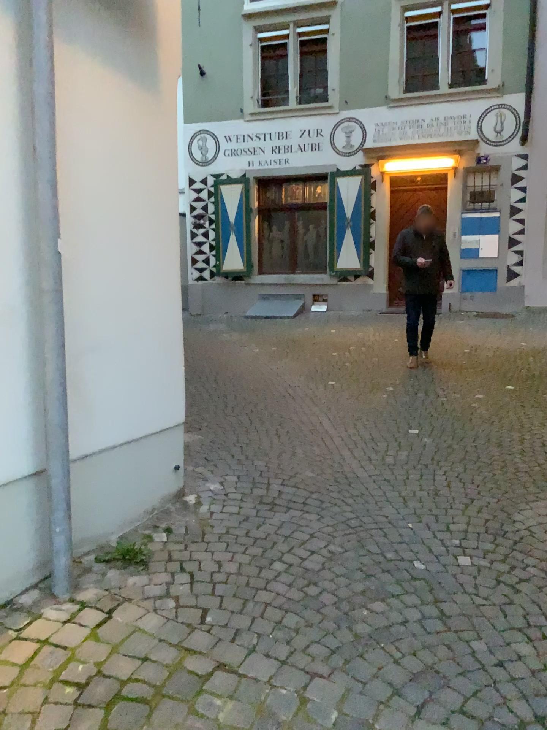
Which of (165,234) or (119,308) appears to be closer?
(119,308)

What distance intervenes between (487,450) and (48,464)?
9.26 ft

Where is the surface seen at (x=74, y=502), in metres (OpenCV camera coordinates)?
(-0.80, 0.58, 2.43)

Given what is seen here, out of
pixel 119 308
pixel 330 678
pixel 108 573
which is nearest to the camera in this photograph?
pixel 330 678

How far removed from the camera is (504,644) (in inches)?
81.1

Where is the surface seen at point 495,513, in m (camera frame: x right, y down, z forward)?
(1.12, 0.79, 3.04)

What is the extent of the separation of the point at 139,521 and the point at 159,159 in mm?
1655

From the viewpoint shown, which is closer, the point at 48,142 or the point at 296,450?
the point at 48,142

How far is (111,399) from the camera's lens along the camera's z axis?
2.59 m

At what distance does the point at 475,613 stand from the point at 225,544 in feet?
3.42

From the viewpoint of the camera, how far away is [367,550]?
8.75 feet

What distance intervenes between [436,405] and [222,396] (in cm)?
175

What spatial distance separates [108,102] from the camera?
2.45 m

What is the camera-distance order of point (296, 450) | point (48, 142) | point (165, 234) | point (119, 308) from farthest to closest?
point (296, 450) > point (165, 234) > point (119, 308) > point (48, 142)

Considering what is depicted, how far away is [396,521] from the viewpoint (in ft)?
9.77

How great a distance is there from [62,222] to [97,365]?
1.93 ft

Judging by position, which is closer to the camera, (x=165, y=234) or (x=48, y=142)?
(x=48, y=142)

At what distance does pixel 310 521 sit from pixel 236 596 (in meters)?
0.77

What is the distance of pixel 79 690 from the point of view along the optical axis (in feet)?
5.67

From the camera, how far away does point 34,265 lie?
213cm

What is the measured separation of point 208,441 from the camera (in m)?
3.97

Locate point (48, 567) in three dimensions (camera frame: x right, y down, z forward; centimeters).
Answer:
(-81, 76, 218)

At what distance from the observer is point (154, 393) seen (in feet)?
9.38
